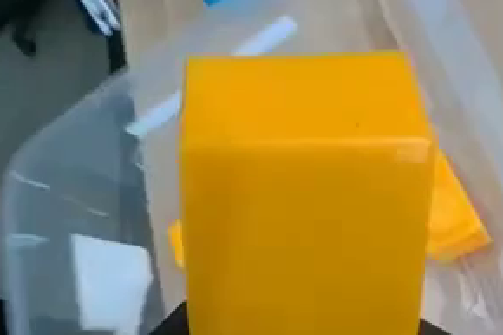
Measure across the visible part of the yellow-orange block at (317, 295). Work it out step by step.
Physical size ≈ 3.0 cm
Edge pixels: (188, 295), (420, 295)
Apparent size = 420 − 188 = 232 px
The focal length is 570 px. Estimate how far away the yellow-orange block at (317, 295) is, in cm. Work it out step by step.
Distance = focal length × physical size / apparent size = 570 × 3.0 / 232 = 7.4 cm
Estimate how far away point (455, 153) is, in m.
0.336
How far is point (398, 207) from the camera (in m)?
0.068
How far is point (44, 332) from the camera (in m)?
0.286
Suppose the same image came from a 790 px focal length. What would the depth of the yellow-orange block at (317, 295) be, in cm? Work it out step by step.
Distance = focal length × physical size / apparent size = 790 × 3.0 / 232 = 10.2 cm
